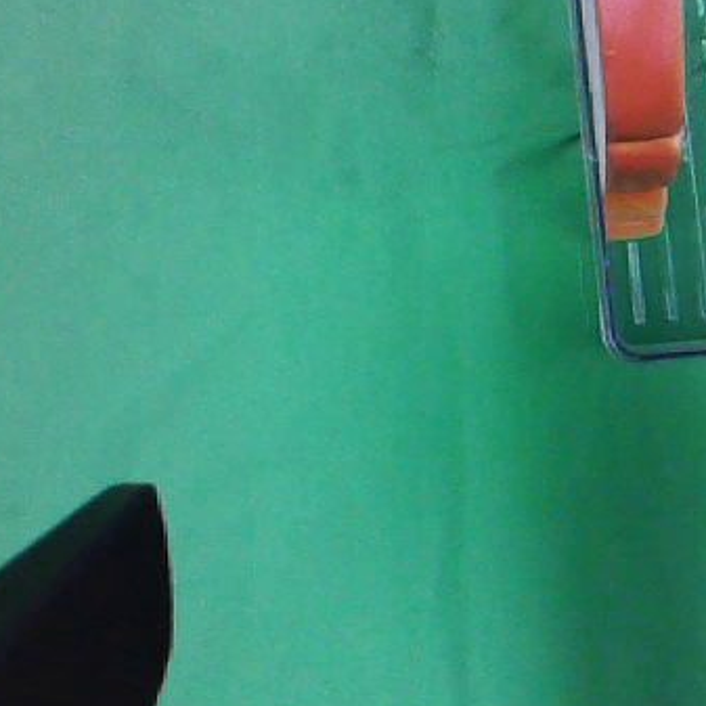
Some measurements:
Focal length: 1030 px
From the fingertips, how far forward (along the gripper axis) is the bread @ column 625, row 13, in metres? 0.13 m
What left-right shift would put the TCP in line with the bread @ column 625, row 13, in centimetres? right by 3 cm
